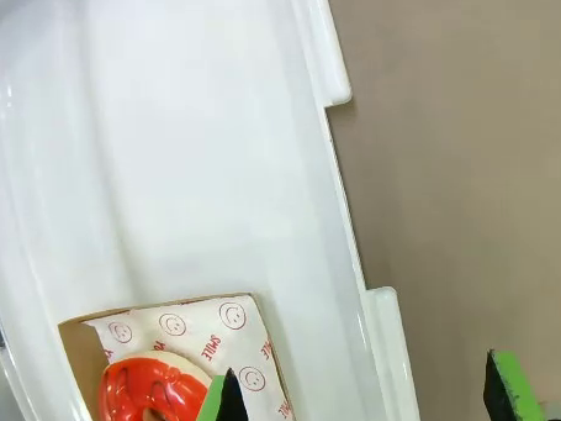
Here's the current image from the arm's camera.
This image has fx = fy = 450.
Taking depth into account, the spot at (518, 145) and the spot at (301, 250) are fourteen centimetres apart.
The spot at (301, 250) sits twenty-five centimetres from the camera.
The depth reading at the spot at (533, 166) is twenty-two centimetres.
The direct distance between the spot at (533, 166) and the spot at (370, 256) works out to eleven centimetres.
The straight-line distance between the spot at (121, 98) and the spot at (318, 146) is thirteen centimetres.
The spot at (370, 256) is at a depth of twenty-five centimetres.
